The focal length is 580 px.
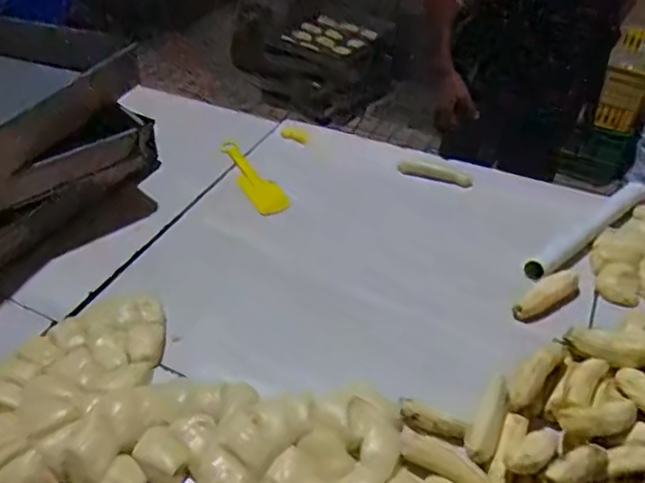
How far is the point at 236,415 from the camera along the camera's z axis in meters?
0.521

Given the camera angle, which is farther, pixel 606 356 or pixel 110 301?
pixel 110 301

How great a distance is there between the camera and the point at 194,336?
0.616m

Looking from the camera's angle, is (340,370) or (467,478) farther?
(340,370)

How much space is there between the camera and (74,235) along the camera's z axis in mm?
709

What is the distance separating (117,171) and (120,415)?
1.154 ft

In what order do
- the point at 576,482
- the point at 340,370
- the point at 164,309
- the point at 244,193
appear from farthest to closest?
1. the point at 244,193
2. the point at 340,370
3. the point at 164,309
4. the point at 576,482

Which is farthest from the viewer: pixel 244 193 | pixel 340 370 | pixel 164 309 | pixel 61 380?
pixel 244 193

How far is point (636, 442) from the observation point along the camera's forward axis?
0.514 m

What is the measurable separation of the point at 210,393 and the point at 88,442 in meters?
0.113

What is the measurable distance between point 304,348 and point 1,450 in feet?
1.093

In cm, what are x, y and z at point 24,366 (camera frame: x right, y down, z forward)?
(-28.2, 11.8, 53.1)

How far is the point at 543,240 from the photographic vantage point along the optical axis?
0.801 meters

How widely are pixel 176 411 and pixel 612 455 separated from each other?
0.378m

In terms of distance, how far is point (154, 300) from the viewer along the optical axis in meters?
0.639

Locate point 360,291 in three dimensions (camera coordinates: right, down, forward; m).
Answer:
(0.047, 0.063, 0.736)

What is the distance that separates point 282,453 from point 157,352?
0.589 feet

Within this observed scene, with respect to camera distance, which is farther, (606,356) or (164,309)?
(164,309)

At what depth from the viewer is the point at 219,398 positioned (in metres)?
0.533

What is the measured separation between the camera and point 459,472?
1.581ft

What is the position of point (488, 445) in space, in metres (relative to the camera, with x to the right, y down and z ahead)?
(0.136, 0.168, 0.489)

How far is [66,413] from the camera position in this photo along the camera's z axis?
19.84 inches
